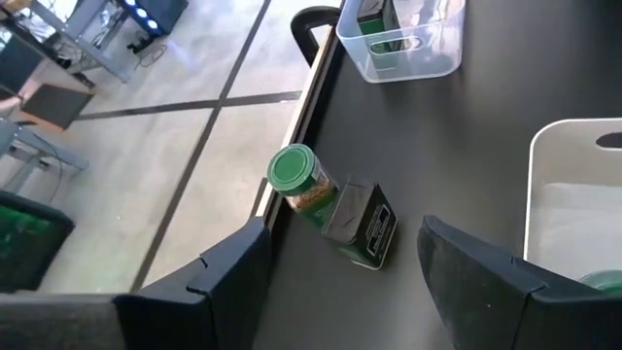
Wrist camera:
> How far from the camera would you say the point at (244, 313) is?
0.077 m.
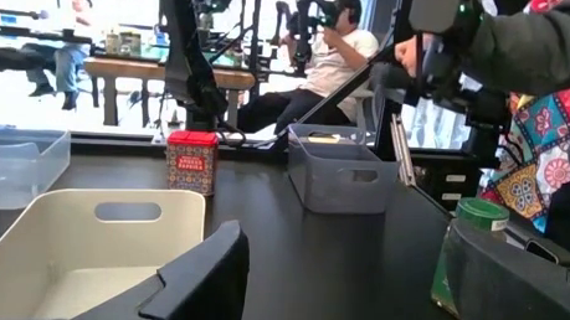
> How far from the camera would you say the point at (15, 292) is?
0.293 m.
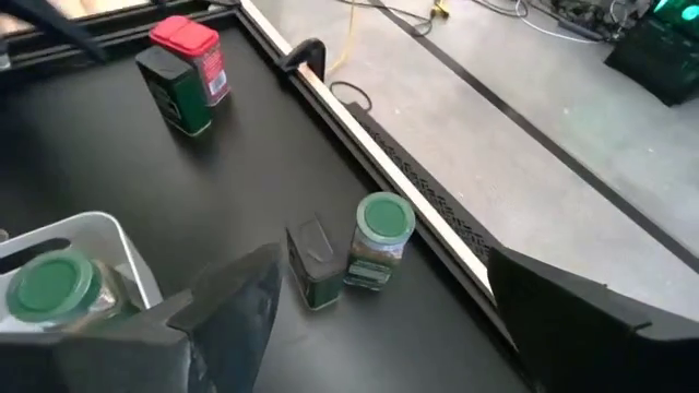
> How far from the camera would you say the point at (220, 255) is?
0.349 m.
